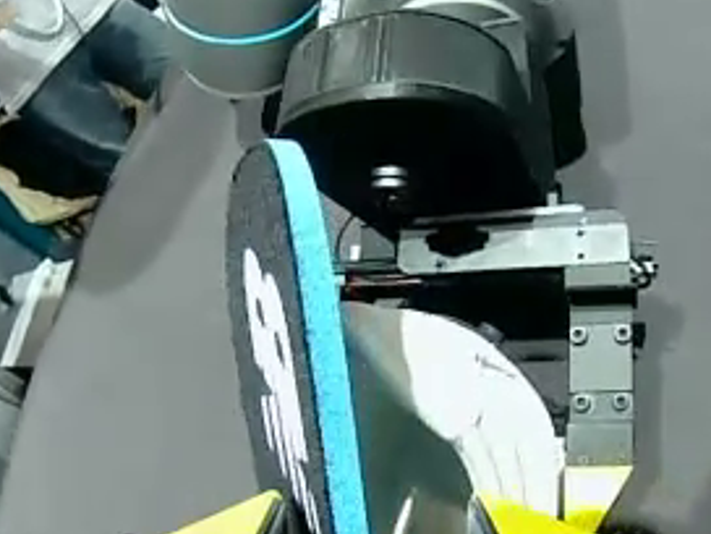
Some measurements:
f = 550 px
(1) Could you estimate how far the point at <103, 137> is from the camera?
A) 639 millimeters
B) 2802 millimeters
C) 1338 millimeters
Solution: C
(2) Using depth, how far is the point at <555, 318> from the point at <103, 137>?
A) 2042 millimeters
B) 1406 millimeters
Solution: B
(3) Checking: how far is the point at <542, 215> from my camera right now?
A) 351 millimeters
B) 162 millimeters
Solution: B
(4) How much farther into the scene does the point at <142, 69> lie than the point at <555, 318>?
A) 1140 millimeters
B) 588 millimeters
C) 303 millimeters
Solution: A
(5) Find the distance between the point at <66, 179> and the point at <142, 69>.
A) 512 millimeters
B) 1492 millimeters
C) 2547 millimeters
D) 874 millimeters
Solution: A
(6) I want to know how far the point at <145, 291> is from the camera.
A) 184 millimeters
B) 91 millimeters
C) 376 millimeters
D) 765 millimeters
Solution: C
